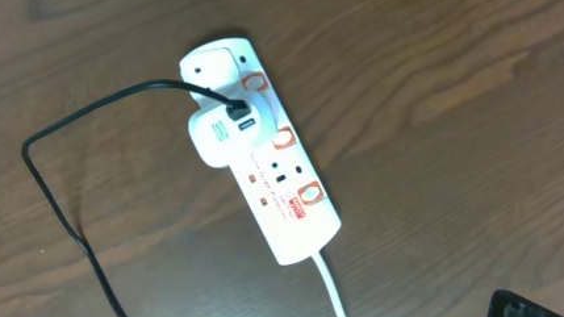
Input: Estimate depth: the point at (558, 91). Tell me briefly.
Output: The point at (558, 91) sits about 40 cm away.
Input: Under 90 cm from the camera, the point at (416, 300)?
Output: Yes
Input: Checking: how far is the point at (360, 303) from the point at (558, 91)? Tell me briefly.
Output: approx 26 cm
